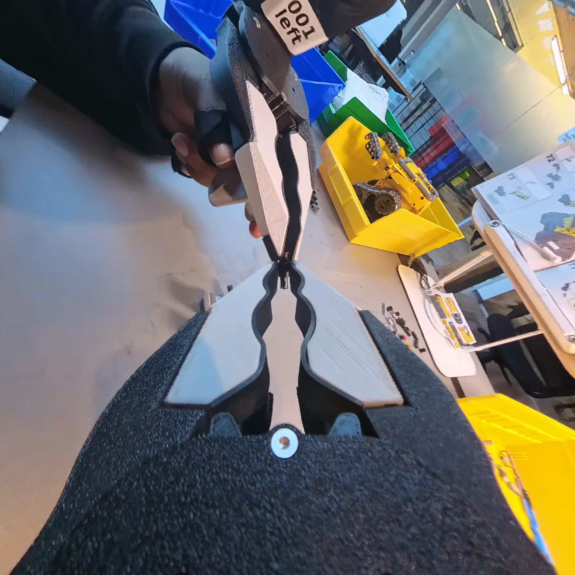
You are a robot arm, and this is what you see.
### How far does the camera sit from the stand located at x=507, y=261?
Options: 37.6 centimeters | 12.7 centimeters | 7.4 centimeters | 21.9 centimeters
37.6 centimeters

### Can you see whether the spot at pixel x=118, y=326 or the yellow bin located at x=404, y=233 is farther from the camera?
Options: the yellow bin located at x=404, y=233 | the spot at pixel x=118, y=326
the yellow bin located at x=404, y=233

### Camera-wise, the spot at pixel x=511, y=302 or the yellow tracked model located at x=392, y=183, which is closer?
Options: the spot at pixel x=511, y=302 | the yellow tracked model located at x=392, y=183
the yellow tracked model located at x=392, y=183

### I wonder if the spot at pixel x=446, y=205 is further away from the camera than the white board located at x=441, y=351.
Options: Yes | No
Yes

### Please identify which of the spot at pixel x=19, y=72 and the spot at pixel x=500, y=222 is nearest the camera.
Options: the spot at pixel x=19, y=72 | the spot at pixel x=500, y=222
the spot at pixel x=19, y=72

### From the camera's point of view, is the spot at pixel x=73, y=329 more than 30 centimeters away?
Options: Yes | No
No

### What's the distance to the spot at pixel x=49, y=344 from the camera position?
Options: 14.5 centimeters | 1.7 centimeters | 3.4 centimeters | 7.0 centimeters
14.5 centimeters

